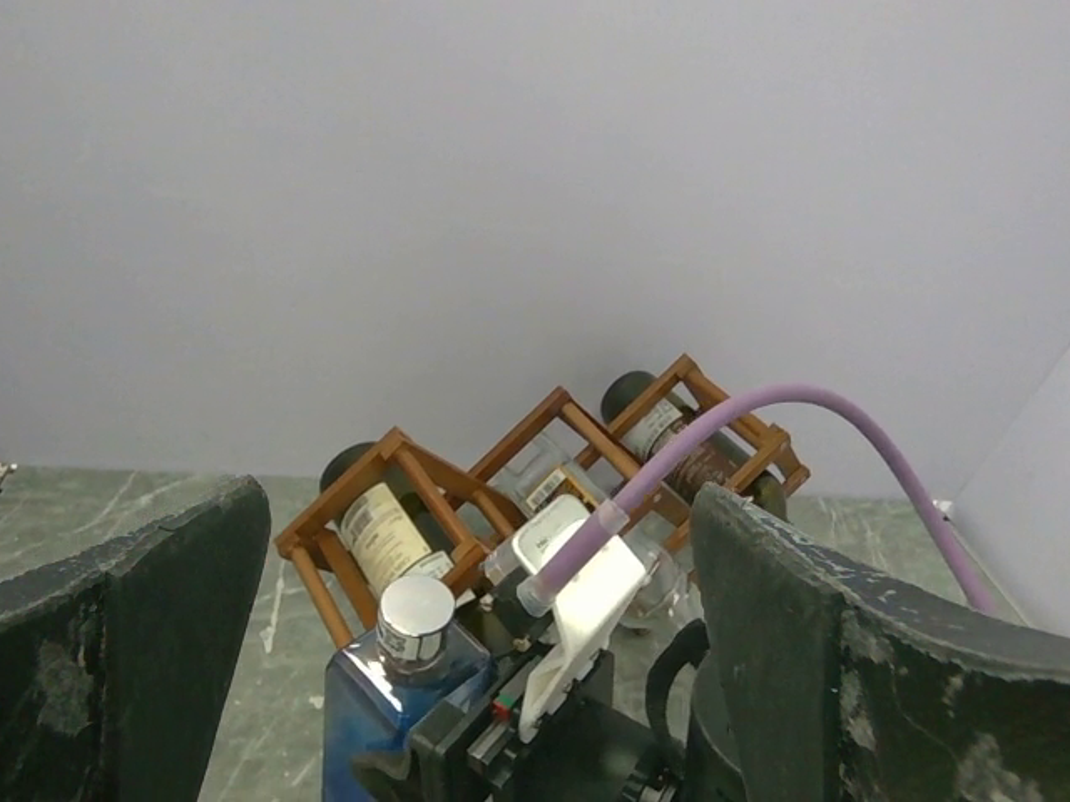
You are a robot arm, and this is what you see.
gripper aperture needed for the silver cap at 418,605? Use cm. Reply in plain English.
Answer: Around 3.1 cm across.
Please tell me whether the blue bottle at 413,664 or the dark bottle at 714,460 is farther from the camera. Reply in plain English.
Answer: The dark bottle is the more distant one.
